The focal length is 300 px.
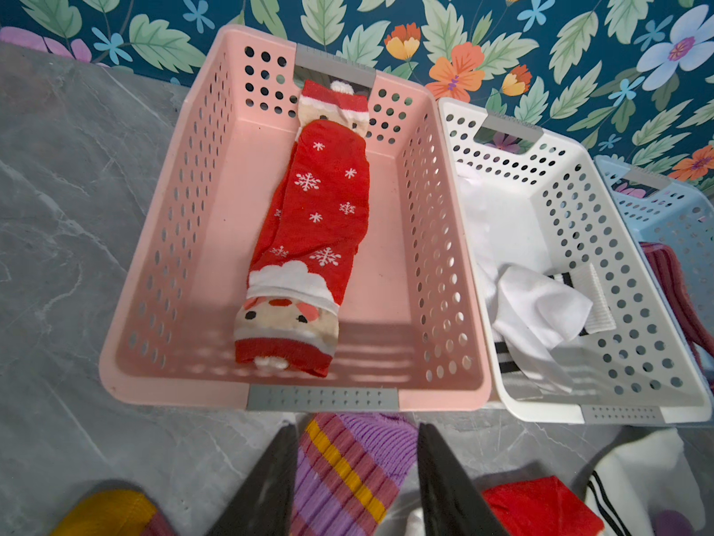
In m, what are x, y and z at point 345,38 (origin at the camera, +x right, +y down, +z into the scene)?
(-0.012, -0.234, 0.327)

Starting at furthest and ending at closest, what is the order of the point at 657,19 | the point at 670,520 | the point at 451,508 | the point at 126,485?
the point at 657,19 → the point at 670,520 → the point at 126,485 → the point at 451,508

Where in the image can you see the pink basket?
(134, 371)

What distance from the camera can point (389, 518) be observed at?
210 millimetres

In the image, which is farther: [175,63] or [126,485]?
[175,63]

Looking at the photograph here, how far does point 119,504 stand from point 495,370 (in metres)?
0.231

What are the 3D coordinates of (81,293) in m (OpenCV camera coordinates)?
(-0.197, 0.017, 0.218)

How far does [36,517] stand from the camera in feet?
0.541

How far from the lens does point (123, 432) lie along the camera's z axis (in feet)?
0.625

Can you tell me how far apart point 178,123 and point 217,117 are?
2.76 inches

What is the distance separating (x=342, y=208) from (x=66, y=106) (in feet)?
0.874

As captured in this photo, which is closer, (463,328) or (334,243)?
(463,328)

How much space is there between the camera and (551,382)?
273mm

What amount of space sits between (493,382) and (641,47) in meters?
0.435

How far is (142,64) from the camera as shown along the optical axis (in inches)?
13.19

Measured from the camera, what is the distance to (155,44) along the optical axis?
32.1 centimetres

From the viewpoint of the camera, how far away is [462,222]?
24.3 cm

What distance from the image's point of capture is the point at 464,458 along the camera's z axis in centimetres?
24.3
